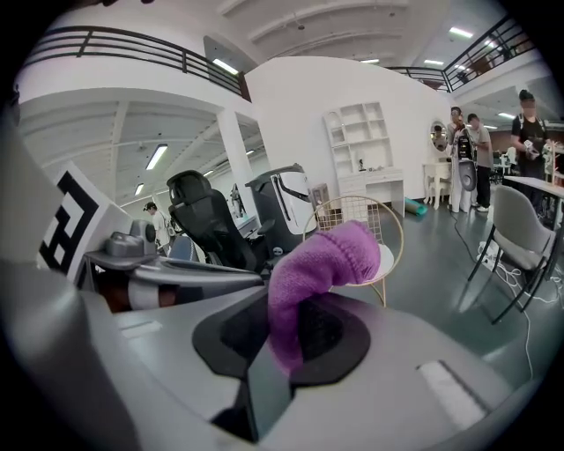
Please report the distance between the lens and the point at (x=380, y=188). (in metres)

about 2.1 metres

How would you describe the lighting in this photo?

The indoor scene is brightly lit, with several ceiling lights visible.

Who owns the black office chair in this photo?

The photo does not show who owns the black office chair, so this cannot be determined.

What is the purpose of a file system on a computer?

A file system organises how data is stored on and retrieved from a storage device.

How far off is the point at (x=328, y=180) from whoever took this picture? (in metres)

about 2.4 metres

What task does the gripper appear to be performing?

Holding a soft fabric item

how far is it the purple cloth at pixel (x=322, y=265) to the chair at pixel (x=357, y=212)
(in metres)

about 2.1 metres

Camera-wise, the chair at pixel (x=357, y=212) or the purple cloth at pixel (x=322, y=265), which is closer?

the purple cloth

